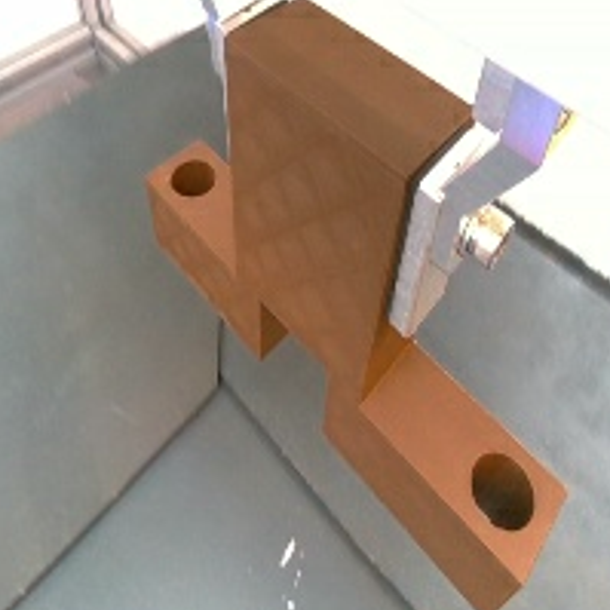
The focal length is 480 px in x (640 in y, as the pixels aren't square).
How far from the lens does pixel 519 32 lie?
0.07 meters

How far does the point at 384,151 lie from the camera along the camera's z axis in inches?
4.50

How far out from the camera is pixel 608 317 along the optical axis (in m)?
0.28

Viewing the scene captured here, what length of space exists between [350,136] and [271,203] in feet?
0.14

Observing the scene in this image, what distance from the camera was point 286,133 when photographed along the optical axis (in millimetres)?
133

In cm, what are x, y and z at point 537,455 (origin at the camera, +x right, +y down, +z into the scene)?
(14.6, 7.1, 30.0)

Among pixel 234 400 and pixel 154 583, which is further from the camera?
pixel 234 400

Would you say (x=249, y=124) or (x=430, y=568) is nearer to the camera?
(x=249, y=124)

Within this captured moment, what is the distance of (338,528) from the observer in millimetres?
365

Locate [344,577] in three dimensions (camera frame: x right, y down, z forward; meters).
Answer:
(0.029, 0.150, 0.348)

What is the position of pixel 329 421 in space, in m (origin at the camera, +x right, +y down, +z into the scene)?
(0.009, 0.034, 0.186)

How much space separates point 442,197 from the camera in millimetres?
110

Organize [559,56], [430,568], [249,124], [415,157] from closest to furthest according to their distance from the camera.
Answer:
[559,56] → [415,157] → [249,124] → [430,568]

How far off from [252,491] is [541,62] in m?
0.35

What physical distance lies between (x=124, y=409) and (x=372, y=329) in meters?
0.28

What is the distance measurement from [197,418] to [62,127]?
198 mm

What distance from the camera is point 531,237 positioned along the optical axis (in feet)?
1.00

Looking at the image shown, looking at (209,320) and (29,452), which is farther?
(209,320)

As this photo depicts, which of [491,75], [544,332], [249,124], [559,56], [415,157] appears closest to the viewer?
[559,56]

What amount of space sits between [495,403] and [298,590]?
0.17 meters

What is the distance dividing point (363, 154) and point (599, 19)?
60mm

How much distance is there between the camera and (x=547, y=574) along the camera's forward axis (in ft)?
0.96

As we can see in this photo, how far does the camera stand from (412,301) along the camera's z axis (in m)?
0.13
